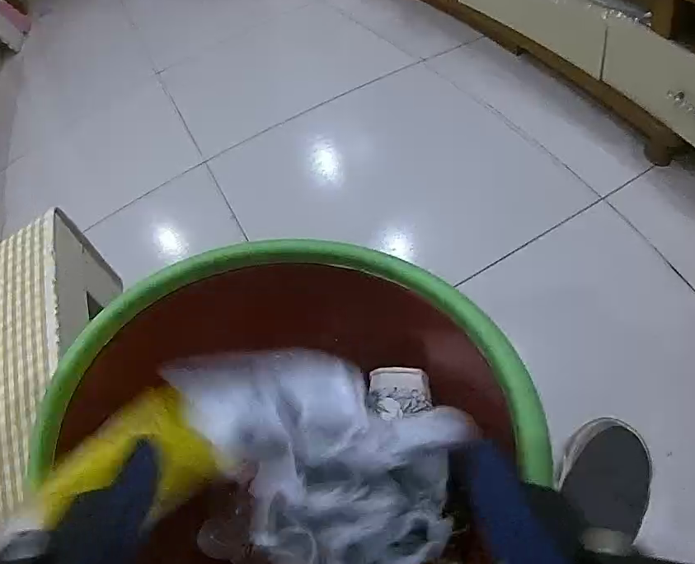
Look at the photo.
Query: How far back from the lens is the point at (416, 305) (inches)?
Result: 10.0
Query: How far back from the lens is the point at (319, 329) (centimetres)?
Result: 30.7
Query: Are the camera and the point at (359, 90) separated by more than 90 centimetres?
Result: yes
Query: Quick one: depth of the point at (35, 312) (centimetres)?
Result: 31.9
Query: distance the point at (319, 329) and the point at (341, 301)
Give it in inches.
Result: 1.2
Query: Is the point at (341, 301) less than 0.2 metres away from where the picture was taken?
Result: no
